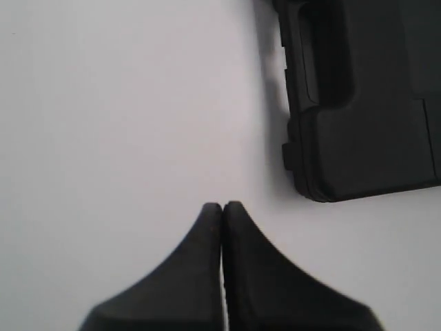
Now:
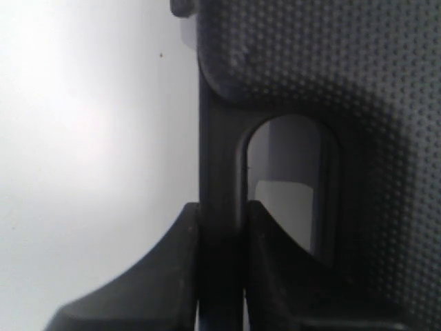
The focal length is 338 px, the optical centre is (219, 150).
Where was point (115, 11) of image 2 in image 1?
out of view
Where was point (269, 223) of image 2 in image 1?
on the gripper
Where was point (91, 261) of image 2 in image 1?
out of view
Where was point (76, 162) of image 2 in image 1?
out of view
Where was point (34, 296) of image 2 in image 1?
out of view
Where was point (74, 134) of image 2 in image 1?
out of view
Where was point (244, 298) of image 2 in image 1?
on the gripper
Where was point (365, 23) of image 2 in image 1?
out of view
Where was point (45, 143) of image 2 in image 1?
out of view
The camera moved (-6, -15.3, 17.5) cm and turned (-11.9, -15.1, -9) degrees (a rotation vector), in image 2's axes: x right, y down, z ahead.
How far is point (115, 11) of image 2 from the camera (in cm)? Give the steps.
In image 1: out of view, so can't triangulate
Estimated depth ≈ 13.3 cm
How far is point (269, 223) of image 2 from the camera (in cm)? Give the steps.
In image 1: it moves with the camera, so can't triangulate
Estimated depth ≈ 9.9 cm
